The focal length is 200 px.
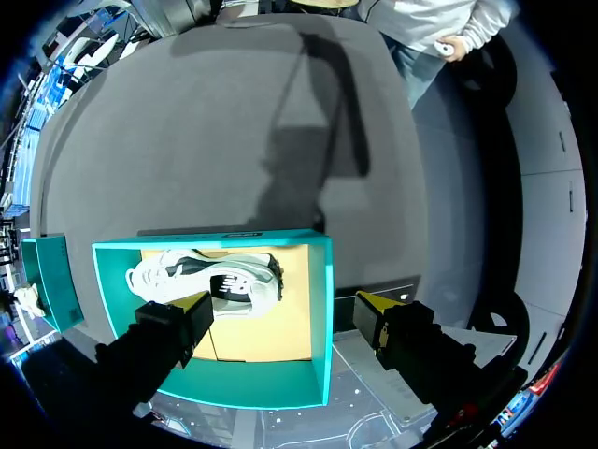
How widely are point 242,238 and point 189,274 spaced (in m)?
0.11

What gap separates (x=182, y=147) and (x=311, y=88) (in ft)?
0.96

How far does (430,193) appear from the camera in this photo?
0.37m

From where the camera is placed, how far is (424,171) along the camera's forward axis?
1.214ft

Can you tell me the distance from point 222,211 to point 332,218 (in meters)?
0.20

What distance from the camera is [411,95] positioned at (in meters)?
0.36

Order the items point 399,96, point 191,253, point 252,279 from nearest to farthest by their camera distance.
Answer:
point 252,279, point 191,253, point 399,96

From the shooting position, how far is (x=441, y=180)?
1.231ft

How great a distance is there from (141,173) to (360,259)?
0.49 metres

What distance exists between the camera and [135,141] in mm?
322

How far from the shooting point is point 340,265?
363 mm

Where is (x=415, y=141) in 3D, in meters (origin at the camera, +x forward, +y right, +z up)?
(0.366, 0.285, 0.191)

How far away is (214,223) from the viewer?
344 millimetres

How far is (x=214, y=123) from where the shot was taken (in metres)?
0.34

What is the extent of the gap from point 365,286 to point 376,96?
0.42 meters

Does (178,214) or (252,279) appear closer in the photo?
(252,279)

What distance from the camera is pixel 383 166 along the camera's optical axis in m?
0.36

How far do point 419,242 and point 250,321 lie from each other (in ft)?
1.29

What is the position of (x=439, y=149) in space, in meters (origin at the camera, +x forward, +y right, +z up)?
(0.372, 0.373, 0.189)

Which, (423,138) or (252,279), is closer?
(252,279)

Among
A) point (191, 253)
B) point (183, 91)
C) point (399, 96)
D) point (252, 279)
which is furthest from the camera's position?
point (399, 96)

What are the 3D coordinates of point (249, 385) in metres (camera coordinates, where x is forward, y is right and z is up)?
(0.282, -0.085, -0.315)
